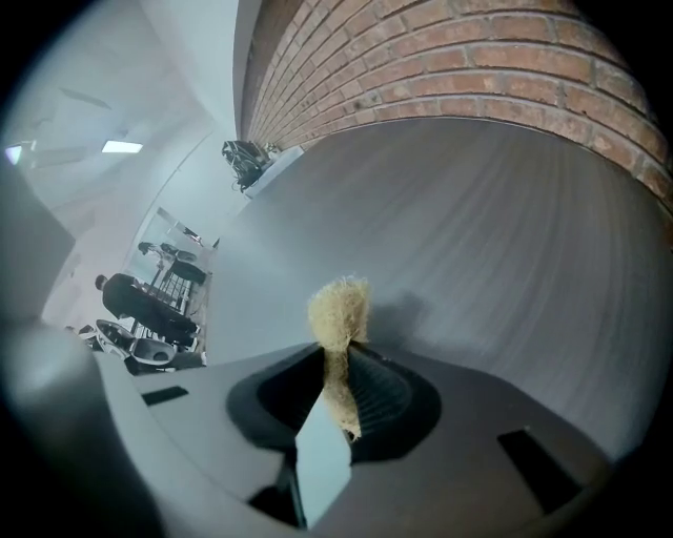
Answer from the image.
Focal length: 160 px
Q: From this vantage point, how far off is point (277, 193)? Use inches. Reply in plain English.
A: From where the picture was taken, point (277, 193) is about 20.7 inches away.
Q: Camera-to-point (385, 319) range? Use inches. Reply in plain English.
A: The distance between the camera and point (385, 319) comes out to 5.4 inches.
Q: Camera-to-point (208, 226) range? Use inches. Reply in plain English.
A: The z-distance from the camera to point (208, 226) is 138.5 inches.
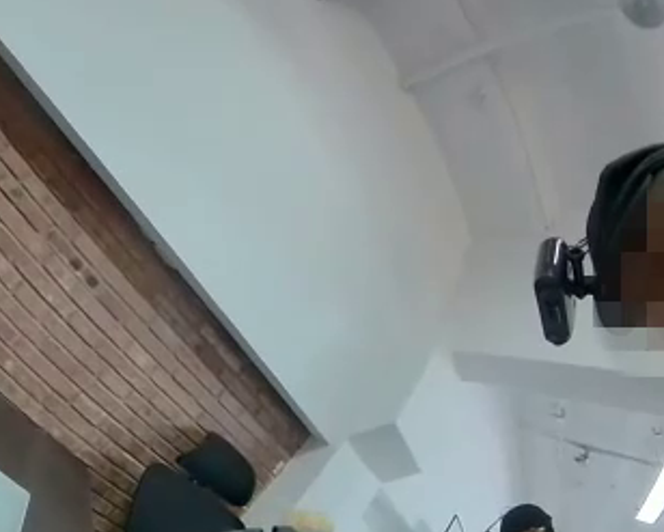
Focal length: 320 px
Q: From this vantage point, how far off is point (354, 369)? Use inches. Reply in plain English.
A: From where the picture was taken, point (354, 369) is about 52.6 inches away.
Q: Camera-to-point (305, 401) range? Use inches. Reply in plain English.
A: The distance between the camera and point (305, 401) comes out to 45.4 inches.
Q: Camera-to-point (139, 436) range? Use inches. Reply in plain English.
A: The z-distance from the camera to point (139, 436) is 32.7 inches.
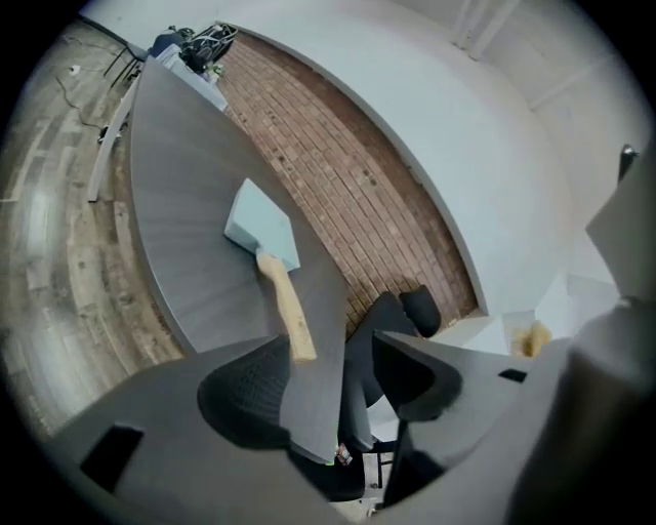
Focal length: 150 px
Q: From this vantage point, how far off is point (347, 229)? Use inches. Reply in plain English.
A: From where the picture was taken, point (347, 229) is about 33.6 inches away.
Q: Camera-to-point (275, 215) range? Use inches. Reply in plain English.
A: The distance between the camera and point (275, 215) comes out to 14.0 inches.
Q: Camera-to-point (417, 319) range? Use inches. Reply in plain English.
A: The z-distance from the camera to point (417, 319) is 31.1 inches.
